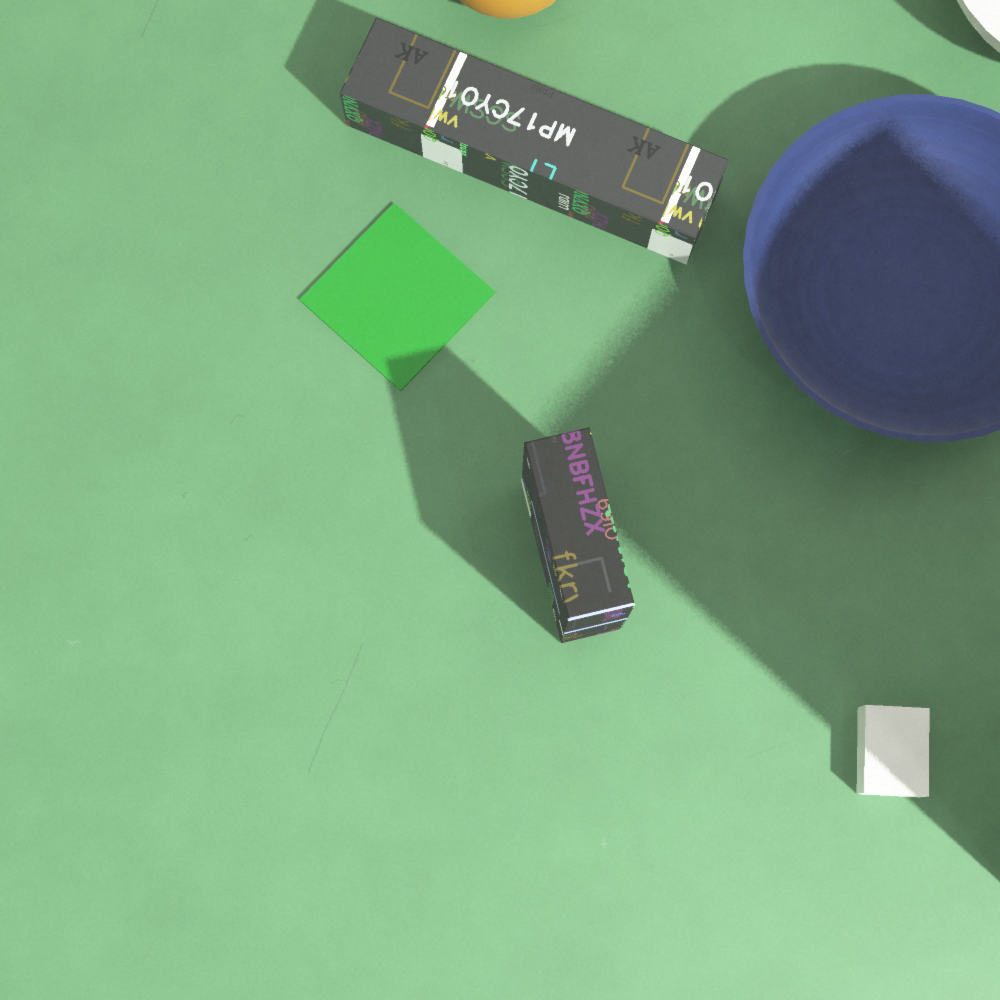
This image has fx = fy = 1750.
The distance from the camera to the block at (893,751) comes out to 77.9 cm.
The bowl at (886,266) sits 83.6 cm from the camera.
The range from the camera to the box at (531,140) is 81.1 cm.
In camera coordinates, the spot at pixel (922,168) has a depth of 83.4 cm.
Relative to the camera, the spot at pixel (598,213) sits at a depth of 82.4 cm.
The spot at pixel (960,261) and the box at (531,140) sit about 21.4 cm from each other.
